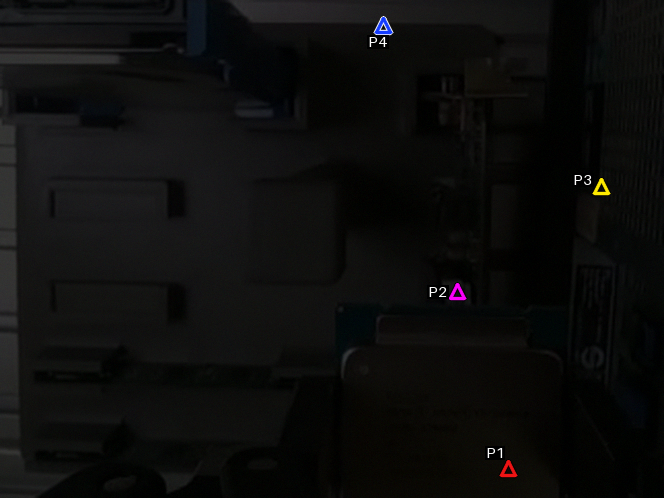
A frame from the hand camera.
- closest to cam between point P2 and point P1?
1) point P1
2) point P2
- 1
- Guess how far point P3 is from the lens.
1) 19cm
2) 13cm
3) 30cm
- 3
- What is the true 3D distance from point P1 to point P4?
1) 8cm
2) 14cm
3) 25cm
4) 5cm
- 3
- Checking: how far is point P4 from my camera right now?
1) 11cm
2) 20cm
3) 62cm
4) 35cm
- 4
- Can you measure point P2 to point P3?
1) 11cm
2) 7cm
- 2
